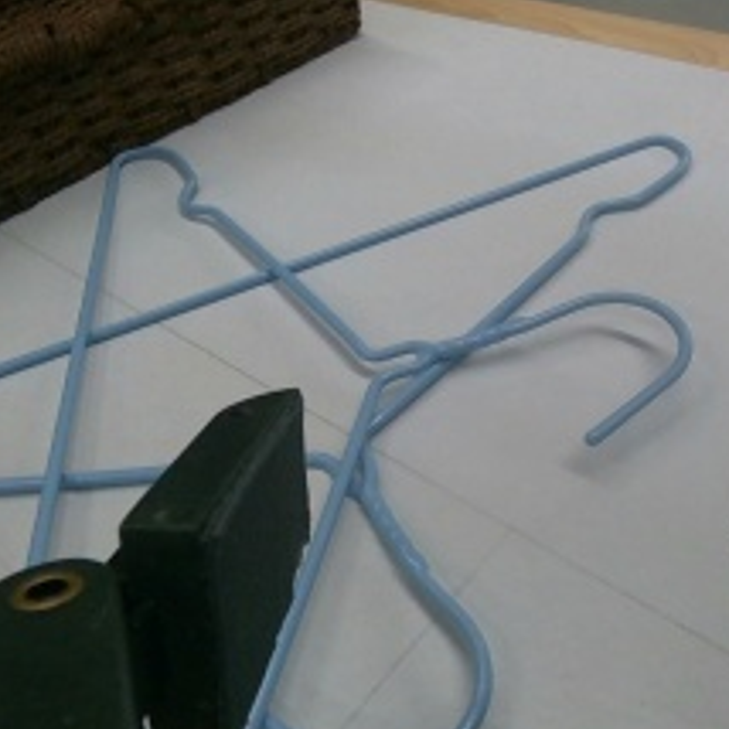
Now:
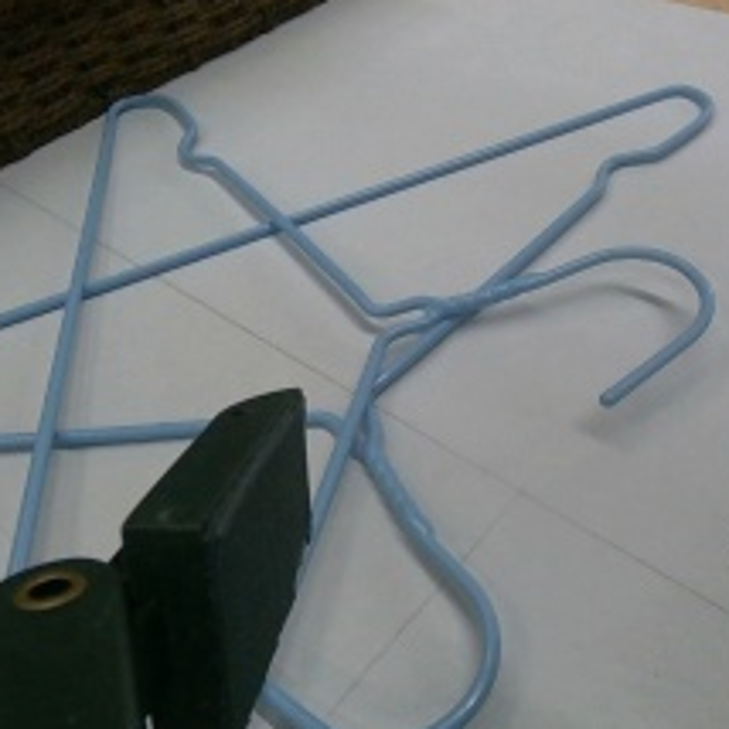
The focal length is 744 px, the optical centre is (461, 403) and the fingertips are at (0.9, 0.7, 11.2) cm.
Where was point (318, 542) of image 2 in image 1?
[317, 576]
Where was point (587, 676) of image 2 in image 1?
[576, 705]
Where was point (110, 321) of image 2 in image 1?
[114, 367]
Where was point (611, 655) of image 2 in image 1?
[599, 685]
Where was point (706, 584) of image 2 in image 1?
[690, 615]
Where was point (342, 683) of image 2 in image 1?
[340, 715]
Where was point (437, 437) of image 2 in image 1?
[431, 476]
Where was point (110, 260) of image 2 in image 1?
[113, 308]
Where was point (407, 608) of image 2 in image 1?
[402, 642]
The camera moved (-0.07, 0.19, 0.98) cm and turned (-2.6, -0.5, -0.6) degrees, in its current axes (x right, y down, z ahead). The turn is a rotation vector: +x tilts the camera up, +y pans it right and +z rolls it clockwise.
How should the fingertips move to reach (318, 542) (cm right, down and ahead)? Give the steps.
Same point in image 1: (317, 576)
Lens distortion: small
Corrected for the turn = (317, 576) rotated by (2.6, 0.5, 0.6) degrees = (323, 539)
Parallax in x = 323 - 318 = 5 px, too small to triangulate
Estimated depth ~ 19.1 cm
Right of the camera = (x - centre x) * depth / focal length = (318 - 461) * 19.1 / 744 = -3.7 cm
Down from the camera = (y - centre y) * depth / focal length = (542 - 403) * 19.1 / 744 = 3.6 cm
Offset = (right, down, depth) - fingertips = (-3.7, 3.6, 19.1) - (0.9, 0.7, 11.2) = (-4.6, 2.9, 7.9) cm
Would closing now pinch that exact spot? no
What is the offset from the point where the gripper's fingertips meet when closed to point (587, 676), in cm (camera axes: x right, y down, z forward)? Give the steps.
Same point in image 1: (576, 705)
Lens distortion: small
Corrected for the turn = (576, 705) rotated by (2.6, 0.5, 0.6) degrees = (578, 668)
Parallax in x = 578 - 587 = -9 px, too small to triangulate
Estimated depth ~ 16.3 cm
Right of the camera = (x - centre x) * depth / focal length = (587 - 461) * 16.3 / 744 = 2.8 cm
Down from the camera = (y - centre y) * depth / focal length = (676 - 403) * 16.3 / 744 = 6.0 cm
Offset = (right, down, depth) - fingertips = (2.8, 6.0, 16.3) - (0.9, 0.7, 11.2) = (1.9, 5.3, 5.1) cm
Would closing now pinch that exact spot? no
